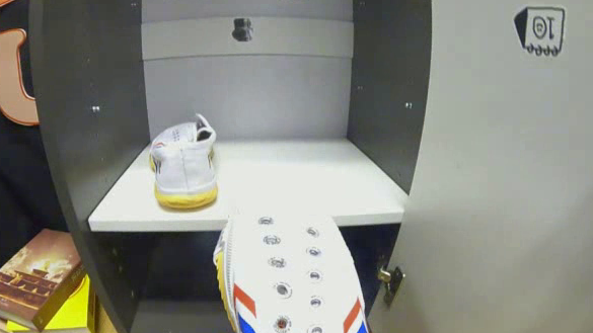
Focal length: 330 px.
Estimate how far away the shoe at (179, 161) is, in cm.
32.5
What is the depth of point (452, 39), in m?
0.218
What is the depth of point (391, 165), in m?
0.403
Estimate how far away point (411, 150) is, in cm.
34.5
